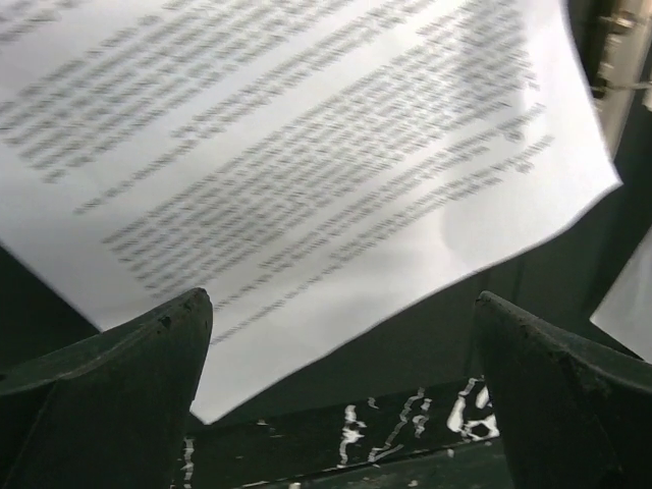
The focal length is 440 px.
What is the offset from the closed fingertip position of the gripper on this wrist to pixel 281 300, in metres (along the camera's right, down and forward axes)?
(-0.023, 0.003, 0.031)

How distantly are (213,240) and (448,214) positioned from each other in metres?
0.096

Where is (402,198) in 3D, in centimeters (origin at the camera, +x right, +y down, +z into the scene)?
(3.1, -1.8, 17.5)

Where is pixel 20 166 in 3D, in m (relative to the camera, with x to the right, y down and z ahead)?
(-0.093, -0.024, 0.138)

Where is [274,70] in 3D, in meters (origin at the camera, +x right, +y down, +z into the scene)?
(-0.016, -0.056, 0.144)

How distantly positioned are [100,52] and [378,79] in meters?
0.087

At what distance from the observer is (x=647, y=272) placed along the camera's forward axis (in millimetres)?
201

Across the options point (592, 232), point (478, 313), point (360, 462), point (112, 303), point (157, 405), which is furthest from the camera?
point (360, 462)

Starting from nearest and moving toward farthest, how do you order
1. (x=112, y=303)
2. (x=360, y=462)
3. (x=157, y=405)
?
(x=157, y=405), (x=112, y=303), (x=360, y=462)

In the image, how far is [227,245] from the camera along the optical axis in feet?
0.540

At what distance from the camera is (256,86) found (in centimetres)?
14.4

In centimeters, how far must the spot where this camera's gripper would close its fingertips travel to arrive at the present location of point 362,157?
5.4

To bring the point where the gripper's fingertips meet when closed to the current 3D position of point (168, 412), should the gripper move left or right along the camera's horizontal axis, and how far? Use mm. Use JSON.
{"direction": "left", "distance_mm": 47}

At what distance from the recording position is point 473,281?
204 millimetres

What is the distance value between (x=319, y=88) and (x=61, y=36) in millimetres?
76

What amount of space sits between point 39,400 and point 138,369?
3.2 cm

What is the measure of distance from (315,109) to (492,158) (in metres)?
0.077

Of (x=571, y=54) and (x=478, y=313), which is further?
(x=571, y=54)

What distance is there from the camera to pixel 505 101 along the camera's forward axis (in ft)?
0.549

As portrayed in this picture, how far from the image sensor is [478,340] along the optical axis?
0.143 meters

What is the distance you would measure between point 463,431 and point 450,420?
0.62 inches

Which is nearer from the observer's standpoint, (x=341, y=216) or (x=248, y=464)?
(x=341, y=216)

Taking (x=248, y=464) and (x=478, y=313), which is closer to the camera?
(x=478, y=313)

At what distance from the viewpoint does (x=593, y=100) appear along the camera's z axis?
6.91 inches

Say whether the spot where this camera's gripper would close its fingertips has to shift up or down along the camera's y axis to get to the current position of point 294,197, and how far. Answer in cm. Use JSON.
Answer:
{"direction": "up", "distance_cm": 3.7}

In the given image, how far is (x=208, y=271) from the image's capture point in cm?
16.7

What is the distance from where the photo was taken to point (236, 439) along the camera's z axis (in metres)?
0.208
